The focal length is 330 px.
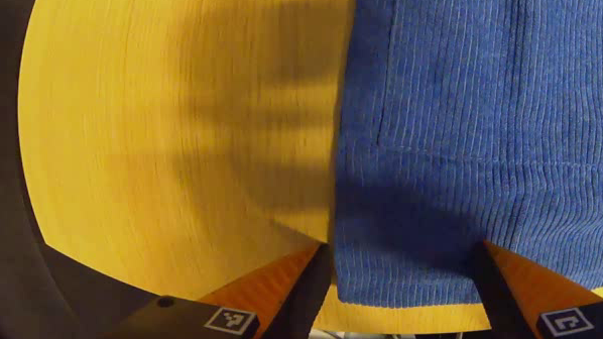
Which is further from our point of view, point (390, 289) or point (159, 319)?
point (390, 289)

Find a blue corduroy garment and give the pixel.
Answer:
(554, 71)

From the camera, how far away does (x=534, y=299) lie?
0.075 meters

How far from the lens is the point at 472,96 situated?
114 mm

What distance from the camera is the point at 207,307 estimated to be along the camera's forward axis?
9.3cm

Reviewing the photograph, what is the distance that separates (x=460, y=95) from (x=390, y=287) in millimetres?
109

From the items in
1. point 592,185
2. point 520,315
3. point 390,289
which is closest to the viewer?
point 520,315

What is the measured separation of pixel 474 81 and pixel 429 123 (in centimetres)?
2.8

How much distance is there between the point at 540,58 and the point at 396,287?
0.140 metres

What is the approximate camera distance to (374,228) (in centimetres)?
14.3

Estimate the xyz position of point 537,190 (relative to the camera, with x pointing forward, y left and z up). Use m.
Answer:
(0.111, -0.100, -0.013)

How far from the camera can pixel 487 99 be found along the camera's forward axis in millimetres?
112

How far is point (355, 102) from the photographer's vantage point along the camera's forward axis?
0.133 metres

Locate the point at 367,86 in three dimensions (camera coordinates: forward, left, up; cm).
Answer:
(12.9, -2.7, 4.0)

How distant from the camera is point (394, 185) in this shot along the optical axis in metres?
0.135

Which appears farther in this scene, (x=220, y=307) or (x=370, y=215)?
(x=370, y=215)

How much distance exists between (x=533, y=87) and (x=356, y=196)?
0.096 meters

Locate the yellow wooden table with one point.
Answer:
(181,71)

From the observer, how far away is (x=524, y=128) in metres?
0.109
